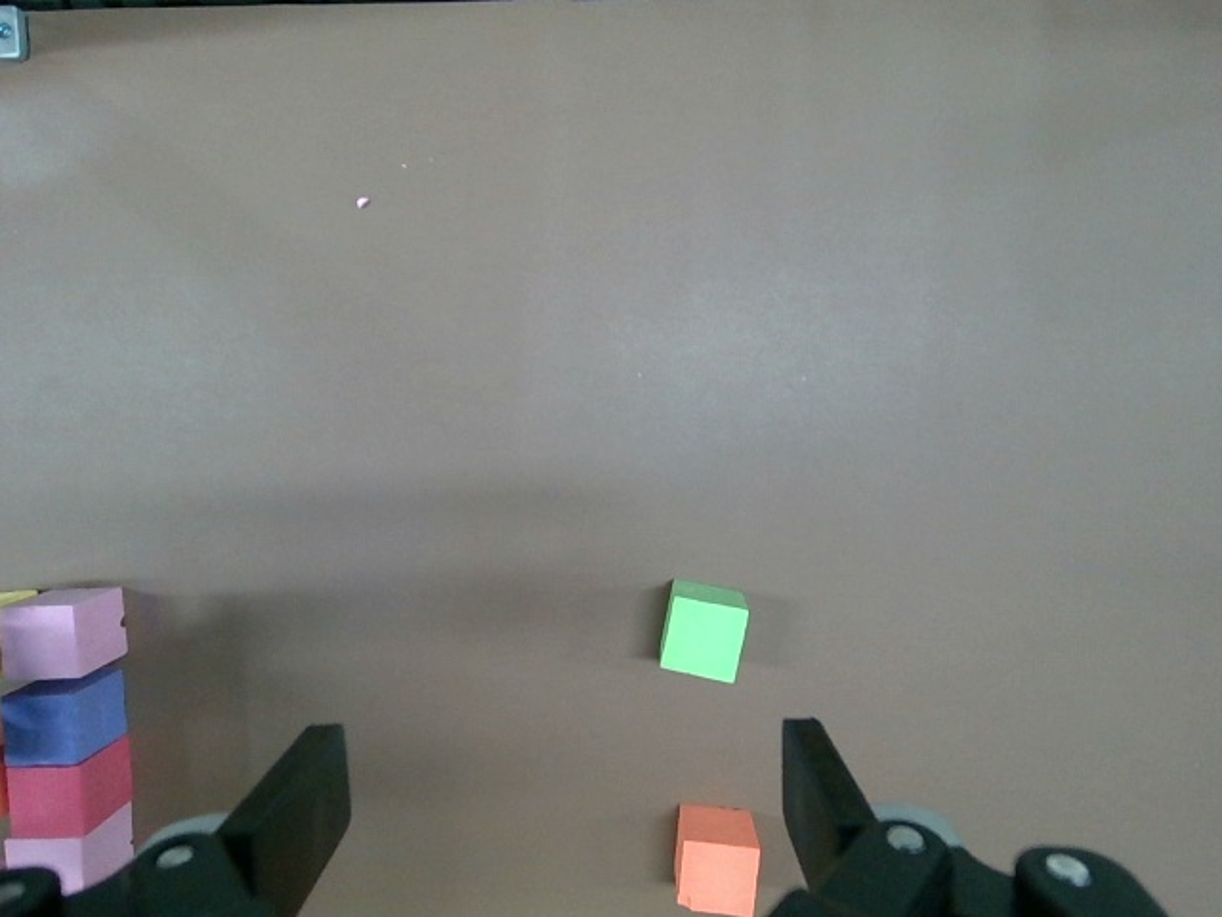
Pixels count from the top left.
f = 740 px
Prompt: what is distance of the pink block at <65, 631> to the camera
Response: 22.7 inches

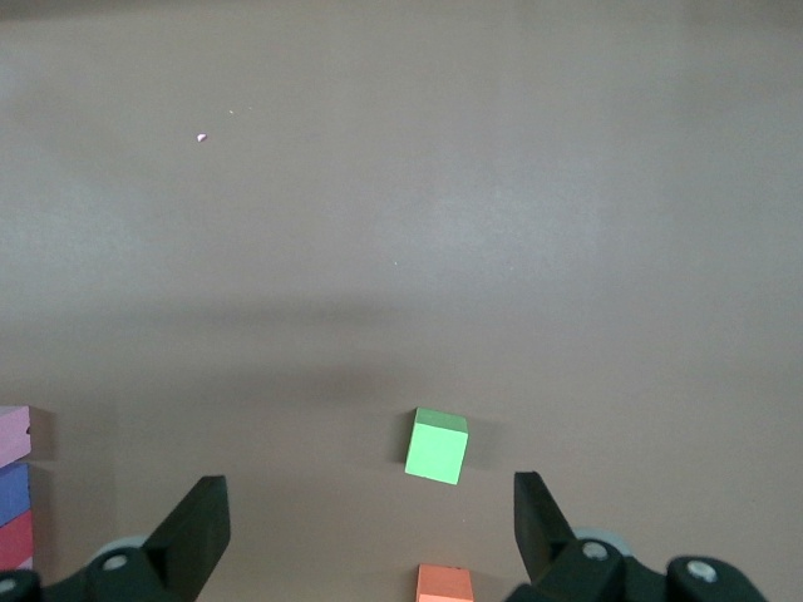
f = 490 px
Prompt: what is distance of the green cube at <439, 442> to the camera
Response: 21.1 inches

